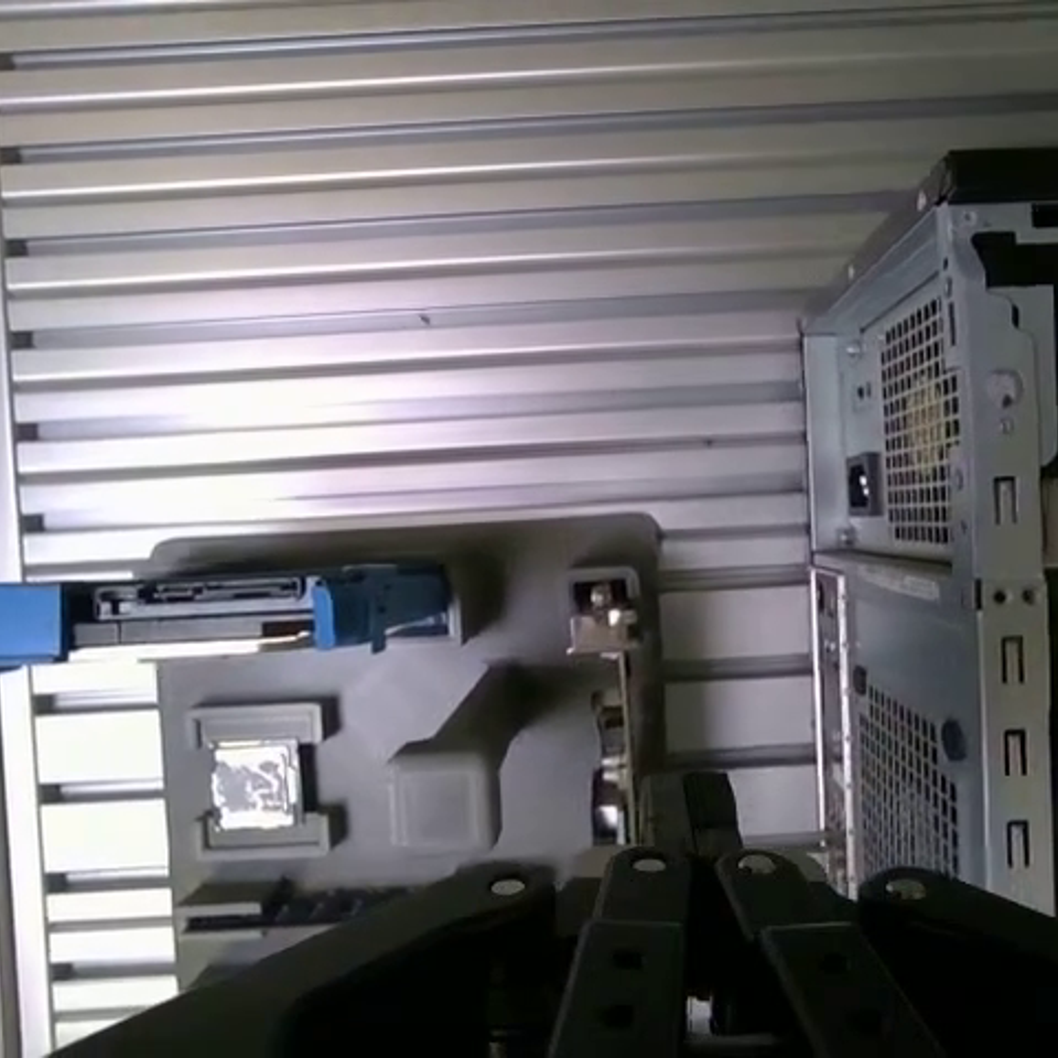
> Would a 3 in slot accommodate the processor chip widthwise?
Yes
